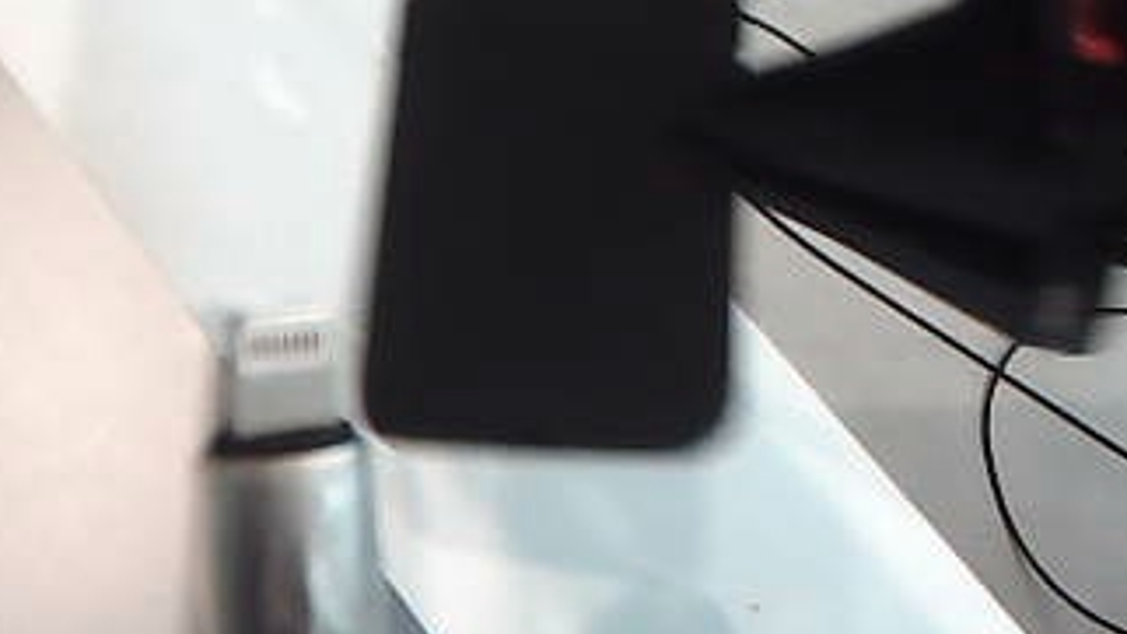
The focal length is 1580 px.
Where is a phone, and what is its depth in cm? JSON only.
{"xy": [558, 211], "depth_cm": 34.7}
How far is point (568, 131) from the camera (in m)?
0.357
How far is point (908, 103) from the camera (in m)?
0.322
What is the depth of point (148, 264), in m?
0.404
